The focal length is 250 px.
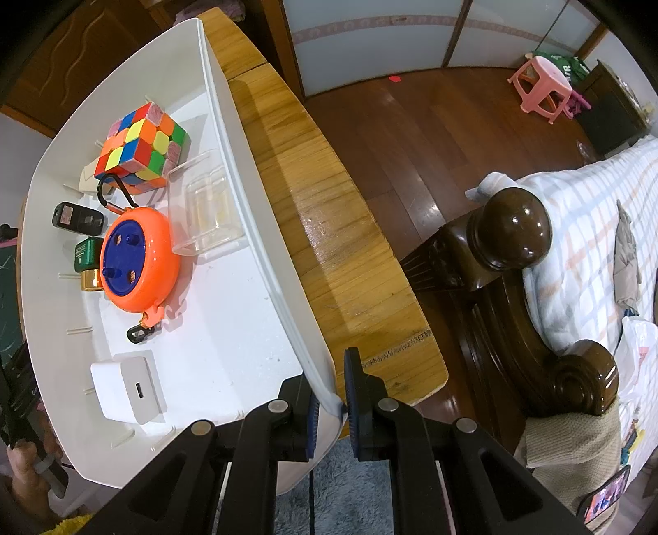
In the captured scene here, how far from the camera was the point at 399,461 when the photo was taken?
0.173 ft

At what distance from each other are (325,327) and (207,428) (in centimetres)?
10.4

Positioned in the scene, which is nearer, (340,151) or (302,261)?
(302,261)

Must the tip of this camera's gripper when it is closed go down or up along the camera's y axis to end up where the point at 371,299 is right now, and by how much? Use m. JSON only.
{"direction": "up", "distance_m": 0.031}

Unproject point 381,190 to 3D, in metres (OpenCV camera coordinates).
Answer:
(0.172, -0.352, 0.833)

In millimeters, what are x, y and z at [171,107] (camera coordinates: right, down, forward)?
(-162, -184, 165)

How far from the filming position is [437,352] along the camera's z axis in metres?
0.154

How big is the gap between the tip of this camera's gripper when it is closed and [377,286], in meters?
0.055

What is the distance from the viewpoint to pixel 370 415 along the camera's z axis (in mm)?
73

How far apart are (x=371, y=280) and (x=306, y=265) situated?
0.042 metres

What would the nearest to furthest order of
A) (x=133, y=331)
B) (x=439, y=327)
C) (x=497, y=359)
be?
1. (x=133, y=331)
2. (x=497, y=359)
3. (x=439, y=327)

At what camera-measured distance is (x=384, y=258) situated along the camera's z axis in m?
0.159

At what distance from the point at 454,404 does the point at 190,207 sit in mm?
924

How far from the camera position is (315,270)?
161mm

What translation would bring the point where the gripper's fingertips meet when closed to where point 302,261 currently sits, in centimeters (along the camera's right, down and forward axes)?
(-2.1, -5.5, 3.2)

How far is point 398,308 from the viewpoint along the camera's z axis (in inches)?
6.18

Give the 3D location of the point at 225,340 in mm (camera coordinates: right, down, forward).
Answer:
(-74, 34, 161)

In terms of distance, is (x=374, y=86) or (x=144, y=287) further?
(x=374, y=86)

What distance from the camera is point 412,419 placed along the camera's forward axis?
6.9 centimetres

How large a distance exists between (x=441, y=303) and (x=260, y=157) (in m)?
0.700

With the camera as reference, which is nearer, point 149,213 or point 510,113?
point 149,213

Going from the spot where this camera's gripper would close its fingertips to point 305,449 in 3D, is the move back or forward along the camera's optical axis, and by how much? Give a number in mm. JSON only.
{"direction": "back", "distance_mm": 64}

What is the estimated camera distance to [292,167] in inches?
6.45

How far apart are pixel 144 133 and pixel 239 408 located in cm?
21.3

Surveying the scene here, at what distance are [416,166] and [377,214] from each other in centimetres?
25.8

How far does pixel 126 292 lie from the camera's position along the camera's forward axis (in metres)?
0.131

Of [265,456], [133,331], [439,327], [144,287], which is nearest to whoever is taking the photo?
[265,456]
